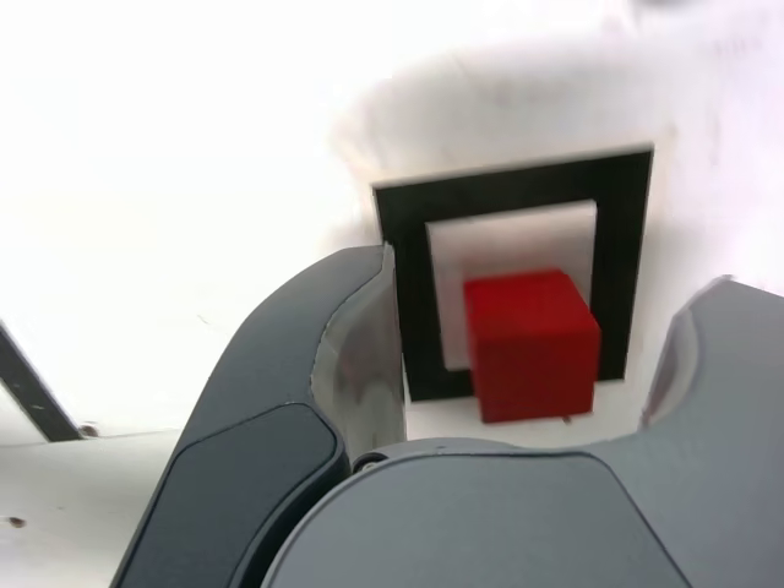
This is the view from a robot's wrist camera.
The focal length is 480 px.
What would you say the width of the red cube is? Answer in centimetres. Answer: 4.3 cm.
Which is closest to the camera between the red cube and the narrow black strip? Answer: The red cube.
